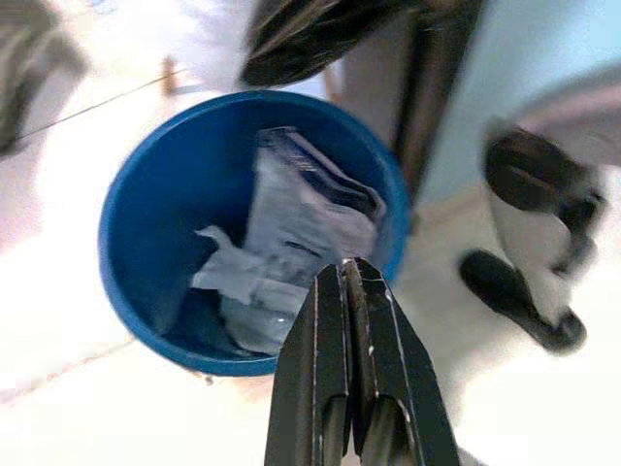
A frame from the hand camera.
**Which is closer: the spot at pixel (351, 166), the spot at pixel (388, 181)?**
The spot at pixel (388, 181).

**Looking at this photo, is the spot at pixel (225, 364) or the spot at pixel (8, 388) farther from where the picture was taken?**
The spot at pixel (8, 388).

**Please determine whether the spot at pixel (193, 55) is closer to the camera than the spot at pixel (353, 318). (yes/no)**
No.

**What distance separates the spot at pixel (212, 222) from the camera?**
About 547 millimeters.

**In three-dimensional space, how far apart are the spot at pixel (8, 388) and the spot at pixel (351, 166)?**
About 639 millimeters.

